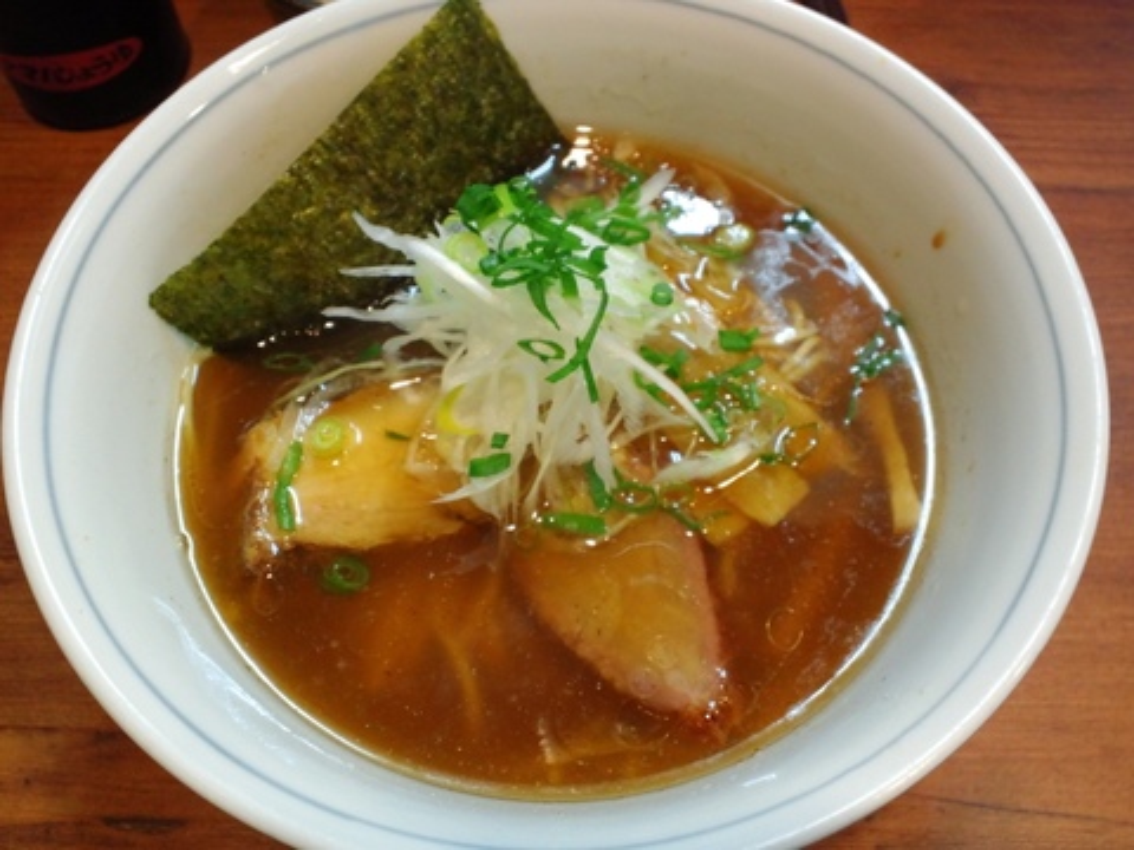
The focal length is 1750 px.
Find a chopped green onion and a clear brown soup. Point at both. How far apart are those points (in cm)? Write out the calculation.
Chopped green onion: pixel (284, 487), depth ≈ 34.0 cm
Clear brown soup: pixel (478, 624), depth ≈ 33.6 cm
Difference in the image plane ≈ 4.6 cm
Depth difference = 34.0 - 33.6 = 0.4 cm
Straight-line distance = √(difference in the image plane² + depth difference²) = √(4.6² + 0.4²) = 4.6 cm
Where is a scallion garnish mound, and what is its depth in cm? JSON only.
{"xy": [558, 345], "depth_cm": 33.1}
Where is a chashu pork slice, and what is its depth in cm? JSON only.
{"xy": [348, 478], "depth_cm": 33.9}
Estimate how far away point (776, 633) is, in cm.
33.3
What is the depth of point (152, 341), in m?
0.34
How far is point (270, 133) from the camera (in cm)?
35.0
